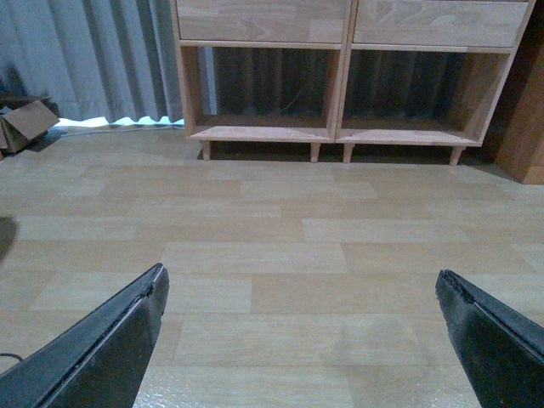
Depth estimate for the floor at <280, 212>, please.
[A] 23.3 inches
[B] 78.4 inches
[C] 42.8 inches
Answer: C
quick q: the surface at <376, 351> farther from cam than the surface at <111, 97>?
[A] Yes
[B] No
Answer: B
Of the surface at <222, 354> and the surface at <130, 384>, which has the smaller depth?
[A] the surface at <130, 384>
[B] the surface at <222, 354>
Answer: A
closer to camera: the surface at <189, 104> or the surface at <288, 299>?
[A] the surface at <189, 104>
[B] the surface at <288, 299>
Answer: B
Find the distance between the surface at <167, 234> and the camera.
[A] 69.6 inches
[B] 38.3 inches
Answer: B
